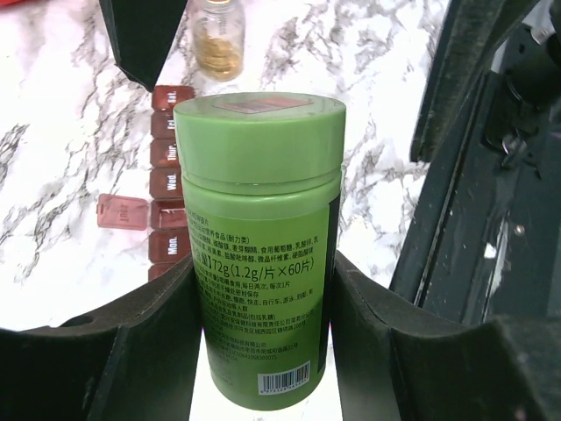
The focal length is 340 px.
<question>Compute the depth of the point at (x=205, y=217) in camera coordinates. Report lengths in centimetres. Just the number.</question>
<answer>9.2</answer>
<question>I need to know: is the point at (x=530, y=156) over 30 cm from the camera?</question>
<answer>Yes.</answer>
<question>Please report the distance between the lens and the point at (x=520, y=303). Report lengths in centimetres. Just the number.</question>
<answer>33.9</answer>
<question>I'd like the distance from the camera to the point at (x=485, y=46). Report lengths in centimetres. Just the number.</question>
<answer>6.4</answer>
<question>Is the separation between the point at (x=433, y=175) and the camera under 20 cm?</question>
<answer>No.</answer>
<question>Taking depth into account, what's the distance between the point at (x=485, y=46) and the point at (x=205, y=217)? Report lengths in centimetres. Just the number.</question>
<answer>7.3</answer>
